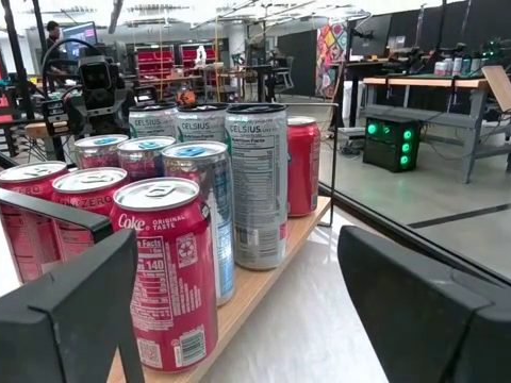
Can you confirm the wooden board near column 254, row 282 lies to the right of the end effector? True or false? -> True.
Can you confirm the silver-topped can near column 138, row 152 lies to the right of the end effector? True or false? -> False.
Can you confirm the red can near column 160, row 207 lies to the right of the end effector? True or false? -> False.
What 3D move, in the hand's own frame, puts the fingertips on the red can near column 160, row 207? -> Left: 3.7 cm, down: 2.4 cm and forward: 9.0 cm.
